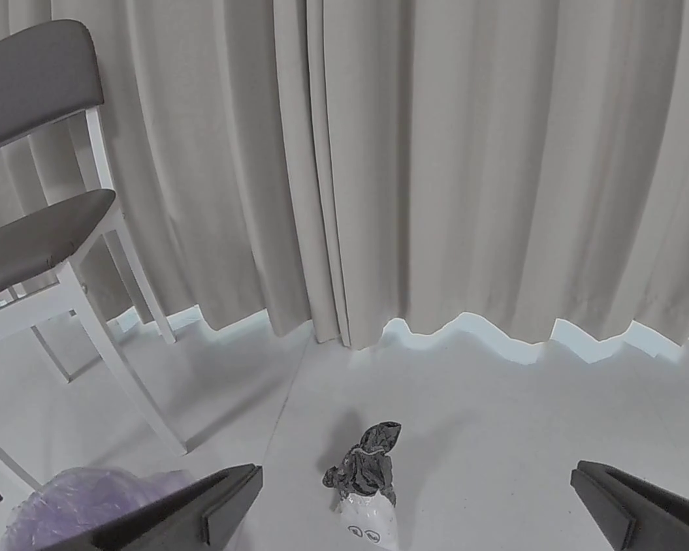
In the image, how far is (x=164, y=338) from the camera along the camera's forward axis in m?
0.876

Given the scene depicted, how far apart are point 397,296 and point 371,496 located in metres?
0.465

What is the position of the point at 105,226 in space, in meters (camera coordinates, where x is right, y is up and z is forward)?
(-0.529, 0.112, 0.680)

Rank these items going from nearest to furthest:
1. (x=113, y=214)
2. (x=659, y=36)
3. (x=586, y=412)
(x=659, y=36), (x=586, y=412), (x=113, y=214)

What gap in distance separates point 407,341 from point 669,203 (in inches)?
25.50

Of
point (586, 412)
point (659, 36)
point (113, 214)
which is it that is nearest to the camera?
point (659, 36)

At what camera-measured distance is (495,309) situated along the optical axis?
726 millimetres

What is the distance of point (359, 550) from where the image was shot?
15.90 inches

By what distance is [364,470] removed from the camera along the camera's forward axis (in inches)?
15.18

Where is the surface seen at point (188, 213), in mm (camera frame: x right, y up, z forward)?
(-349, 139, 733)

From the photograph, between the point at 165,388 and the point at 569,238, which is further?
the point at 165,388

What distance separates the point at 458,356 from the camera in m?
0.724

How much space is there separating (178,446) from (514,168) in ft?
2.688

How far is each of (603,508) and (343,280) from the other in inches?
24.56

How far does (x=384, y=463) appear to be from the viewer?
396 mm

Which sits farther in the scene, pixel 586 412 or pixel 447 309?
pixel 447 309

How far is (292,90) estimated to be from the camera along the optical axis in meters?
0.526

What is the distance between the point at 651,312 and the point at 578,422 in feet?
1.245

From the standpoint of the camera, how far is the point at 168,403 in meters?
0.704

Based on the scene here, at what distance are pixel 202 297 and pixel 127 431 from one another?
1.167 ft

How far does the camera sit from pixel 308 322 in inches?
35.26

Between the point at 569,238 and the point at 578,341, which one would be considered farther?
the point at 578,341

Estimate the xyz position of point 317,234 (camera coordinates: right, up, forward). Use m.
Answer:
(-0.053, 0.079, 0.654)
